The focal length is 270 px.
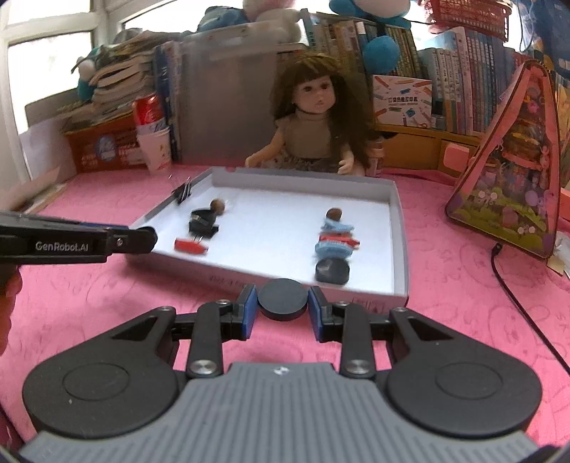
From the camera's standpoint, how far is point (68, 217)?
1.314ft

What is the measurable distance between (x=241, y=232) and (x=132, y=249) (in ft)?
0.547

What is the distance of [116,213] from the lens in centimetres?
39.7

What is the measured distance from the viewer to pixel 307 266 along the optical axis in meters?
0.268

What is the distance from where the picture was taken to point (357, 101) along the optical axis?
390 mm

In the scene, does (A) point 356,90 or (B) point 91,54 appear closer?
(A) point 356,90

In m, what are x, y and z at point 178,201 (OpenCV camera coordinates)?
(-0.153, -0.038, 0.368)

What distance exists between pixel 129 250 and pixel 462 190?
0.380 m

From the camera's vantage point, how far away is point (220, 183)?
446 mm

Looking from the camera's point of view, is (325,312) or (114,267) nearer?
(325,312)

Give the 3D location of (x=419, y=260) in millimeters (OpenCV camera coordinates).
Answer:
(152, 37, 266)

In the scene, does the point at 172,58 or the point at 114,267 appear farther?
the point at 172,58

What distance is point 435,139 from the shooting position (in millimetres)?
429

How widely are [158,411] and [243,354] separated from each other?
16.0cm

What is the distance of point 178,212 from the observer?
0.365 meters

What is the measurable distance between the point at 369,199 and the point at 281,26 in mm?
400

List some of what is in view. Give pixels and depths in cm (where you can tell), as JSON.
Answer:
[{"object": "pink counter", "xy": [445, 285], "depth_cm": 23.0}, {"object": "white tray", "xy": [399, 228]}, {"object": "doll", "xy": [317, 121], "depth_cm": 41.0}, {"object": "black disc", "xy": [283, 298], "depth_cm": 13.3}]

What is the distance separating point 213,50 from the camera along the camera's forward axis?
465 millimetres
